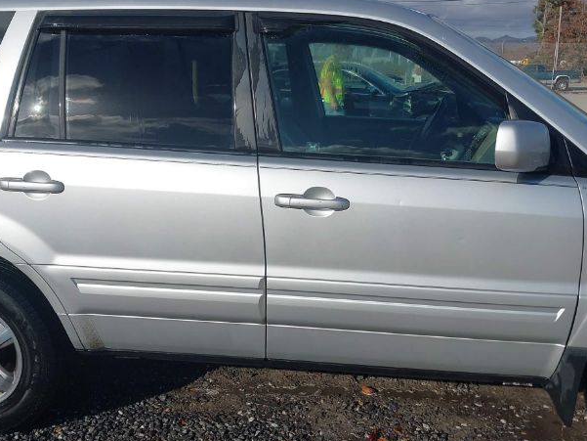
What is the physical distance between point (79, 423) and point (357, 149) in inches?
73.5

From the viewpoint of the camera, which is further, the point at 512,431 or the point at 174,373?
the point at 174,373

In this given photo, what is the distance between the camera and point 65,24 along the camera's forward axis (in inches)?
116

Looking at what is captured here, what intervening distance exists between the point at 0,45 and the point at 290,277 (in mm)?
1678

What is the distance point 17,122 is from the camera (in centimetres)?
291

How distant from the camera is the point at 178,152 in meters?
2.82

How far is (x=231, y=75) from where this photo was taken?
288 centimetres

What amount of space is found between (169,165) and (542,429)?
2132 millimetres

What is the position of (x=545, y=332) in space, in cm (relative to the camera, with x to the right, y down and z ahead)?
(101, 45, 271)

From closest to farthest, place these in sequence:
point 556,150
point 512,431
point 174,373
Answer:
point 556,150 → point 512,431 → point 174,373

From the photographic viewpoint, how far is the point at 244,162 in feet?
9.05

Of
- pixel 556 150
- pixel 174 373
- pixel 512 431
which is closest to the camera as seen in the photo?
pixel 556 150

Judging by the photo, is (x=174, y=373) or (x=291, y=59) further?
(x=174, y=373)

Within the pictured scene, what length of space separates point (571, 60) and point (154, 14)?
121 ft

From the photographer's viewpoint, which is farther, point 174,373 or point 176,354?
point 174,373

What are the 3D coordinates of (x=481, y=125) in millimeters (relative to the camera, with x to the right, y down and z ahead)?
(792, -401, 2831)

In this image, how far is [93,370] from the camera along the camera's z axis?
377 centimetres

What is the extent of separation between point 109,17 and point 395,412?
7.60 ft

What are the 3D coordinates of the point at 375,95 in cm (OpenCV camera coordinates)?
(40, -61, 325)

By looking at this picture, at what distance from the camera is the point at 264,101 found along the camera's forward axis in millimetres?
2834

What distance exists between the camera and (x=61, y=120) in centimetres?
292

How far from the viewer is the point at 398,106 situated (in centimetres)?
318

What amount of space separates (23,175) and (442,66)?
1.84m
